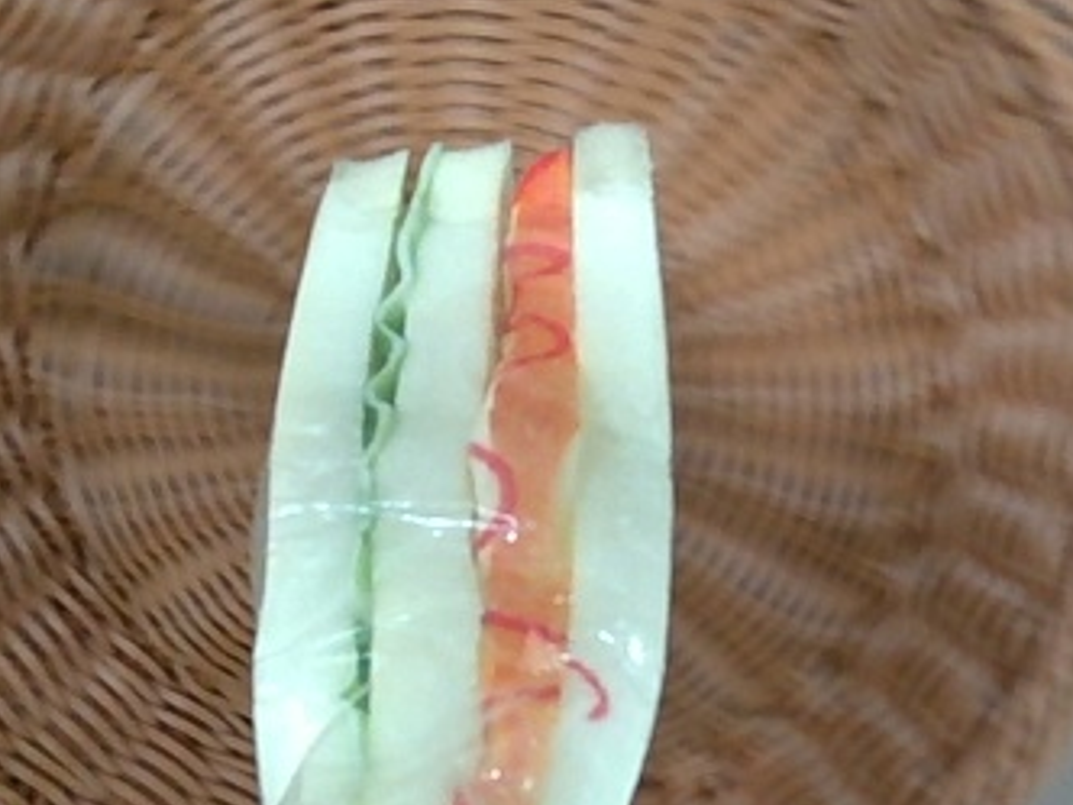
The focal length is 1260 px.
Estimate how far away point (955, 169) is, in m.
0.262
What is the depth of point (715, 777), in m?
0.310
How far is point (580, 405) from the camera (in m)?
0.151
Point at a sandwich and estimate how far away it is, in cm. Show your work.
Position in the image: (460, 638)
Edge pixels: (253, 675), (659, 698)
Apparent size = sqrt((659 - 253)^2 + (698 - 675)^2) = 407 px
Physical size: about 4.5 cm
Distance = focal length * physical size / apparent size = 1260 * 4.5 / 407 = 13.9 cm
